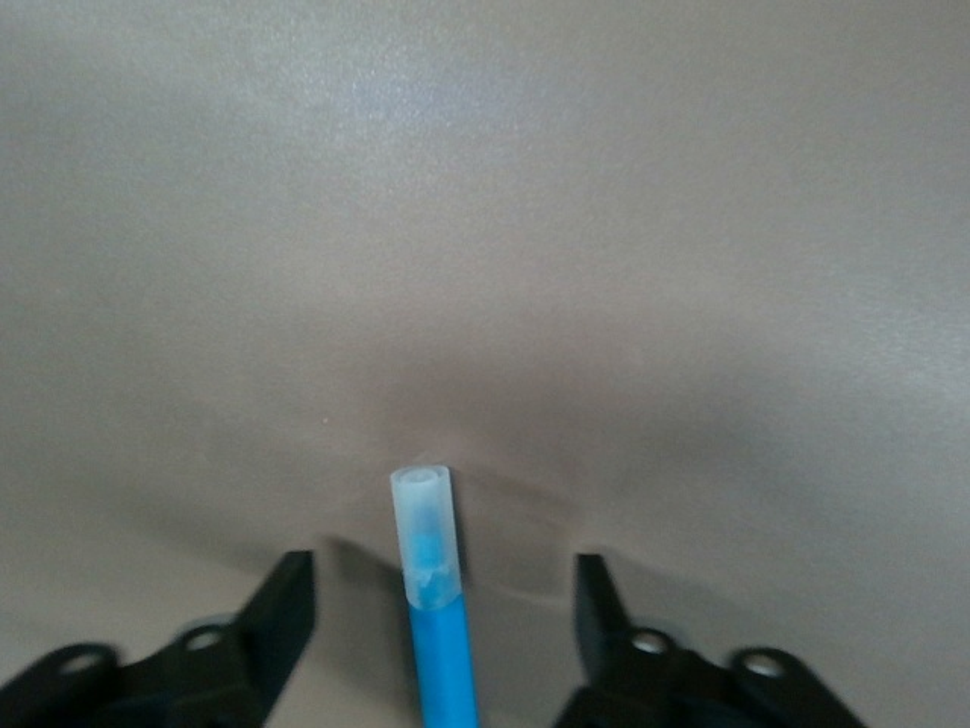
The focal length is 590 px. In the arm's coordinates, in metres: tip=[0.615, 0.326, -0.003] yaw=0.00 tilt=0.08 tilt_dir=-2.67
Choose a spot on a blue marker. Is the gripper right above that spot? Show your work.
Blue marker: pixel (422, 489)
Spot straight below the gripper: (449, 580)
Gap right in the picture: about -0.006 m
Gap up in the picture: about 0.029 m
Picture right, in the arm's axes = (cos(yaw), sin(yaw)) = (cos(0.00), sin(0.00)) = (1.000, 0.000)
Picture up, in the arm's axes = (-sin(yaw), cos(yaw)) = (0.000, 1.000)
Move = gap right * picture right + gap up * picture up = -0.006 * (1.000, 0.000) + 0.029 * (0.000, 1.000) = (-0.006, 0.029) m
Goal = tip + move = (0.615, 0.326) + (-0.006, 0.029) = (0.609, 0.355) m
Length of the move = sqrt((-0.006)^2 + 0.029^2) = 0.030 m
Lined up (within 0.02 m)? 0.030 >= 0.02, so no
